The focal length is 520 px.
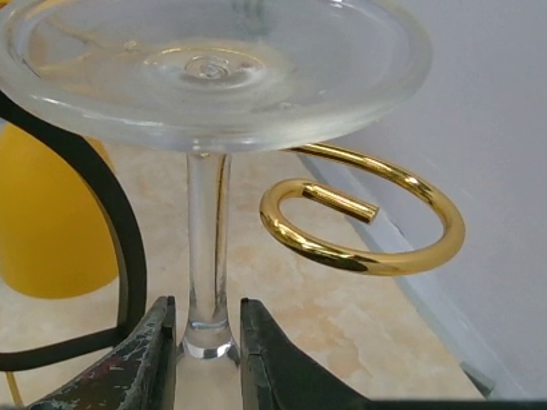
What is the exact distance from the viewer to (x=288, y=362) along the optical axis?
9.6 cm

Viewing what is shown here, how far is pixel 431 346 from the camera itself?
401 mm

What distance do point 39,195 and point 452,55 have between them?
0.312m

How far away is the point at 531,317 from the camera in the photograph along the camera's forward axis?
36.8cm

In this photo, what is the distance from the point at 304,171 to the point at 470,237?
8.69 inches

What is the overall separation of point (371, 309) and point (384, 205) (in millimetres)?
133

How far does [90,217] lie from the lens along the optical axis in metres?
0.286

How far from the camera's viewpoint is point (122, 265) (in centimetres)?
21.9

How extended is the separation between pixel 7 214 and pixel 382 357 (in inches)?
10.84

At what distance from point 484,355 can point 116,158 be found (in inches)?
16.71

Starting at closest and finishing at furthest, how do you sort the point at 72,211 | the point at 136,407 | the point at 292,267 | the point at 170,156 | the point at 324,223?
the point at 136,407, the point at 72,211, the point at 292,267, the point at 324,223, the point at 170,156

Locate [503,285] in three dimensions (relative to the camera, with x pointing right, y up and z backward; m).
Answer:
(0.166, -0.059, -0.390)

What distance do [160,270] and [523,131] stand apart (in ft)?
0.968

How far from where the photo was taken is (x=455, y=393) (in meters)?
0.369

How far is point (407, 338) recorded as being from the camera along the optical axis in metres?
0.405

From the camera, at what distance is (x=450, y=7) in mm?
403

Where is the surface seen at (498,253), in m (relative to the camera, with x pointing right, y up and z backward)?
(0.162, -0.035, -0.391)

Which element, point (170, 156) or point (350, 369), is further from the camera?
point (170, 156)

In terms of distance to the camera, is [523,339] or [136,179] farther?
[136,179]

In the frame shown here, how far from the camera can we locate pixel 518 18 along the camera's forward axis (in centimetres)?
34.7

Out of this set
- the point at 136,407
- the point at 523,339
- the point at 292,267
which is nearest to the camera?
the point at 136,407

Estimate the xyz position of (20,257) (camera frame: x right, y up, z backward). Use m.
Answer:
(-0.142, -0.029, -0.281)

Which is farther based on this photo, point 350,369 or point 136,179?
point 136,179
